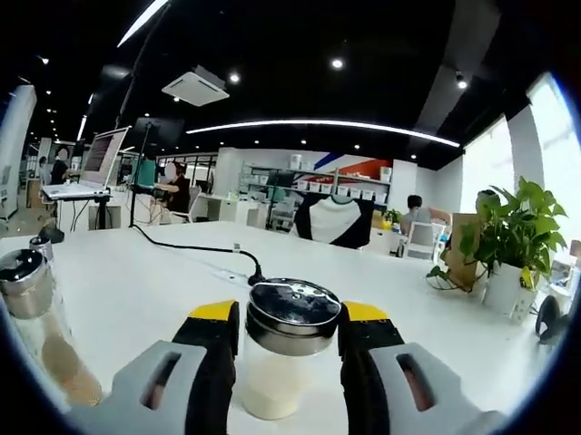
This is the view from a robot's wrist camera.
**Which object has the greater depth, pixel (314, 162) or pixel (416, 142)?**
Pixel (314, 162)

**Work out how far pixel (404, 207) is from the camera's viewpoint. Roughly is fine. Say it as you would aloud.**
Four hundred fifteen centimetres

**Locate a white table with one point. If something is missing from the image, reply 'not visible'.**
(145, 290)

